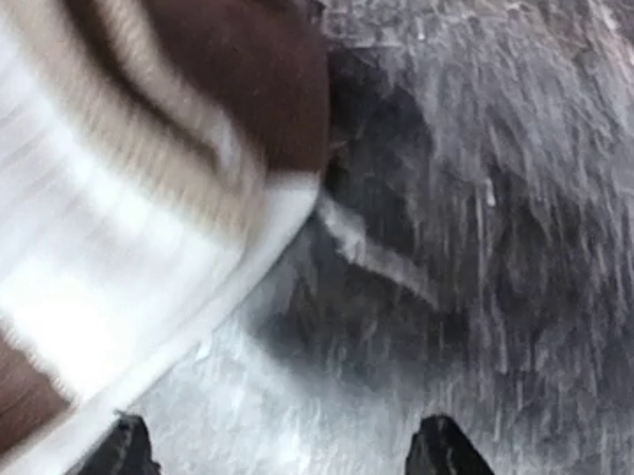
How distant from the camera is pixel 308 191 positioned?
10.0 cm

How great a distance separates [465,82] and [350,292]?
44 mm

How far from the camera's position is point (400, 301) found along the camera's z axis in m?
0.113

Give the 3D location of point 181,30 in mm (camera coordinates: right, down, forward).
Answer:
(-21, -32, 89)

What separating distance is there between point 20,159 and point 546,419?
114 millimetres

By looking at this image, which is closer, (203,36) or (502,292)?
(203,36)

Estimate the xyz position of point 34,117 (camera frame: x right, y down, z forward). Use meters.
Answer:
(-0.050, -0.021, 0.098)

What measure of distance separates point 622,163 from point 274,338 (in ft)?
0.246

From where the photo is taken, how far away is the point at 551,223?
10.7 centimetres

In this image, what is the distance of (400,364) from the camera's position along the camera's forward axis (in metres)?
0.116

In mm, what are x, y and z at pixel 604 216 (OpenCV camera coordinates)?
(54, -4, 105)

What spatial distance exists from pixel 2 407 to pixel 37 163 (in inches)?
1.87

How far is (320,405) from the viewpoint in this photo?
12.0 centimetres

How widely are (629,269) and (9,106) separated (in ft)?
0.393

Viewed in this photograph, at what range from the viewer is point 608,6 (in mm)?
97

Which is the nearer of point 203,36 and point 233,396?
point 203,36

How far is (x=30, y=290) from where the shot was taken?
102 mm

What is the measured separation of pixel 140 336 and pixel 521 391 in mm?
74

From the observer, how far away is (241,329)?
4.65 inches

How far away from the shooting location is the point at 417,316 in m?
0.114
